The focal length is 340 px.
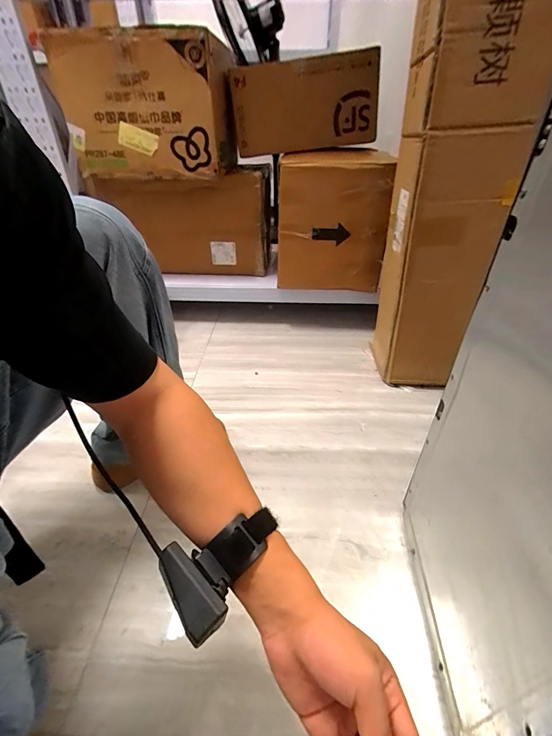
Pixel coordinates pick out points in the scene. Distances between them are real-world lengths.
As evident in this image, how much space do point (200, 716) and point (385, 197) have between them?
104.6cm

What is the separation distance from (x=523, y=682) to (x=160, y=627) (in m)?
0.419

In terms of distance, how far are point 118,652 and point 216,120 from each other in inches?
42.75

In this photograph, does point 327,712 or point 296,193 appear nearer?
point 327,712

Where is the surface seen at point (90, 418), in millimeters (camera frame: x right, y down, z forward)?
(-424, 115, 779)

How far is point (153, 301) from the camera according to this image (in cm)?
48.1

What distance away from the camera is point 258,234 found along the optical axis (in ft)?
3.549

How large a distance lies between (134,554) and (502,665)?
1.589ft

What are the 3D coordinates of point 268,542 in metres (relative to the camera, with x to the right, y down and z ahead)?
(-0.006, 0.142, 0.276)

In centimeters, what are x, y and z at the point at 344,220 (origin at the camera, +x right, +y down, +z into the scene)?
(18.4, -39.9, 91.8)

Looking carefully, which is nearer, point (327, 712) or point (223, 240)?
point (327, 712)

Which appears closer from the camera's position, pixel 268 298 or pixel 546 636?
pixel 546 636

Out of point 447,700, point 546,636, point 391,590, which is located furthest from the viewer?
point 391,590

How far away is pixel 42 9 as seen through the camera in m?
1.014

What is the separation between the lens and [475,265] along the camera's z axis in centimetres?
71.5

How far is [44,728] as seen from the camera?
38.9 cm

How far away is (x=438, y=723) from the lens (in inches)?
15.47

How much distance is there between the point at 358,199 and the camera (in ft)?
2.922

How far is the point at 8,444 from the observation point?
41.5 cm

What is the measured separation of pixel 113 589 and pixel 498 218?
0.937m

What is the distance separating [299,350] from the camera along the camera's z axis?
1034 mm

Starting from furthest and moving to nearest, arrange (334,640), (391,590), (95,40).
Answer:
(95,40) > (391,590) > (334,640)

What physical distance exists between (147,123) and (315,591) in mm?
1041
